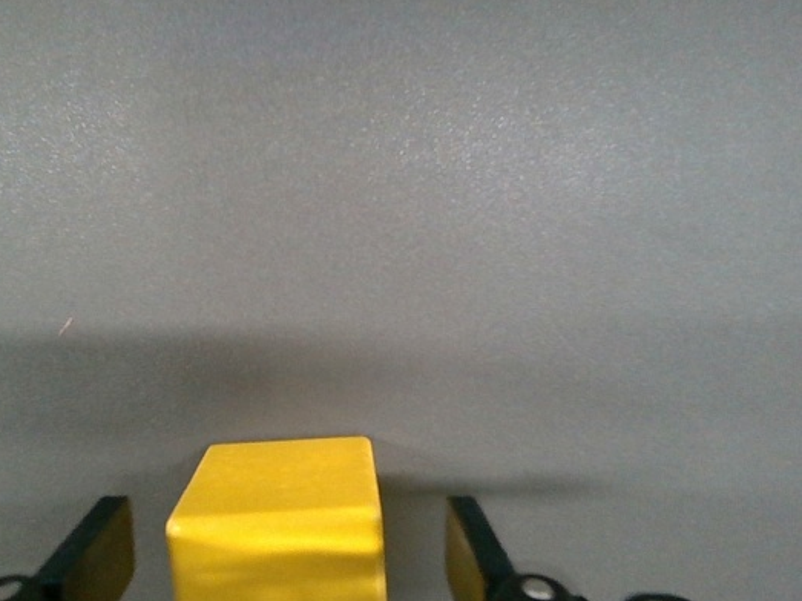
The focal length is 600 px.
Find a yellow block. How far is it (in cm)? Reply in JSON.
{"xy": [275, 525], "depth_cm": 13.1}
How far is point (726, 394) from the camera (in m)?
0.179
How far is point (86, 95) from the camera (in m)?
0.171
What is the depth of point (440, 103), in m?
0.171
